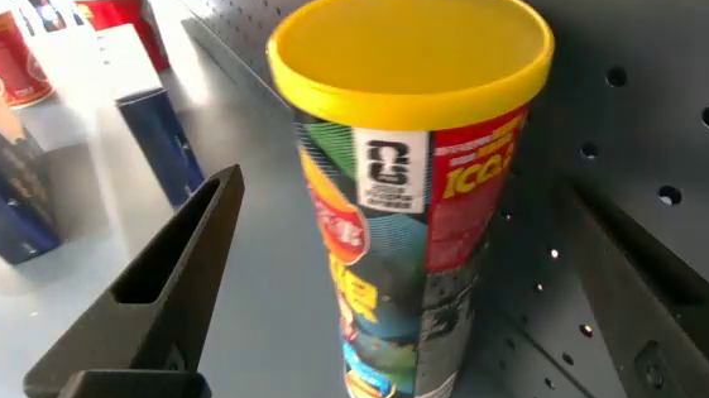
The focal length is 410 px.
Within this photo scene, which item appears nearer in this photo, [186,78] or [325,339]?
[325,339]

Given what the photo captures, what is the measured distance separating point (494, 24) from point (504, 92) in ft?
0.10

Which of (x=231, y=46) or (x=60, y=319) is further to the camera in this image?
(x=231, y=46)

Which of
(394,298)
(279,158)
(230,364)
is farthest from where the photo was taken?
(279,158)

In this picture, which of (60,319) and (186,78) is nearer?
(60,319)

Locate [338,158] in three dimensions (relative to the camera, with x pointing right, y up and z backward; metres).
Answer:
(-0.004, 0.010, -0.103)

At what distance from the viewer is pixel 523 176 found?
0.16 m

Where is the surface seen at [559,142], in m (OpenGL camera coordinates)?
(0.069, 0.019, -0.138)

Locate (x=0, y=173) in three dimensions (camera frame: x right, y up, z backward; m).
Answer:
(-0.251, 0.018, -0.303)

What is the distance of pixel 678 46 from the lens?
9.7 centimetres

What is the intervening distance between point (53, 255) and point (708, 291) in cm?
41.5

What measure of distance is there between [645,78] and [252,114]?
16.41 inches

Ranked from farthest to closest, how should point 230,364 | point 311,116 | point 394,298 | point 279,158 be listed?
point 279,158, point 230,364, point 394,298, point 311,116

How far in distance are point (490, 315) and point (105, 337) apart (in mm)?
193

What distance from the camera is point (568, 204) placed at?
0.11 m

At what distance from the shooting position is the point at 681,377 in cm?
6.9

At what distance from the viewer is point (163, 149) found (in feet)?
1.08

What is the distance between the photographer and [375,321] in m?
0.15

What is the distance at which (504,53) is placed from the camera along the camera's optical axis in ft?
0.33

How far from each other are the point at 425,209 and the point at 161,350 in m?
0.07

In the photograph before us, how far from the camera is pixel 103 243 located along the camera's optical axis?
13.81 inches

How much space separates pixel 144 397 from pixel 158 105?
0.941 ft

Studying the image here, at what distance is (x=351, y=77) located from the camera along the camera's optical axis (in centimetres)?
10.2
